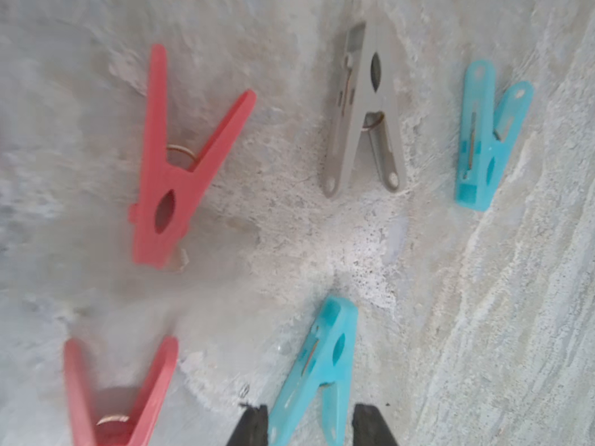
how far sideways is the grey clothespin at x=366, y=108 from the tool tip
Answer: My estimate is 1.8 centimetres to the right.
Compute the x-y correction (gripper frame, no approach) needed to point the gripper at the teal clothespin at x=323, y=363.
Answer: You'd move 0.4 centimetres to the right and 2.1 centimetres down.
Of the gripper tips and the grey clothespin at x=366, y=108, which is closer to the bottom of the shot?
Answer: The gripper tips are nearer the bottom of the shot than the grey clothespin at x=366, y=108.
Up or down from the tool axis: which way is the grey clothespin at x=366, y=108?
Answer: Go up.
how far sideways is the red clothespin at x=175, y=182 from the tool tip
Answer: My estimate is 3.8 centimetres to the left.
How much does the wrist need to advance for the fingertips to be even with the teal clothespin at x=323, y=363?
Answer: About 3.6 centimetres, forward only.
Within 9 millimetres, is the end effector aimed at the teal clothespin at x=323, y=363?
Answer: nope
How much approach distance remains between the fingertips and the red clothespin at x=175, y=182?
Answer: 3.4 centimetres from the fingertips.
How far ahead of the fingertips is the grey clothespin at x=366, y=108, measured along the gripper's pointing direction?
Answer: I'd say 6.6 centimetres.
